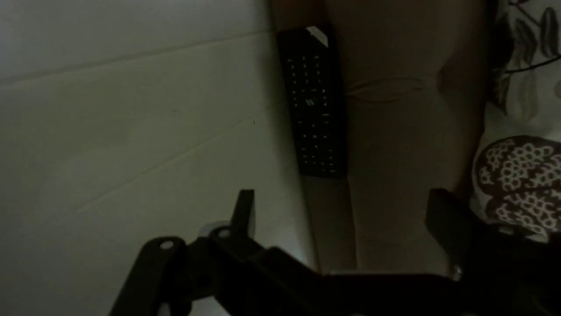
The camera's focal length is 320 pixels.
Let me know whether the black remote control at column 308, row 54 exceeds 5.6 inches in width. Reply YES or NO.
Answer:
NO.
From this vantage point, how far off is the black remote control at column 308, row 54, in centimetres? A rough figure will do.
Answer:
31 centimetres.
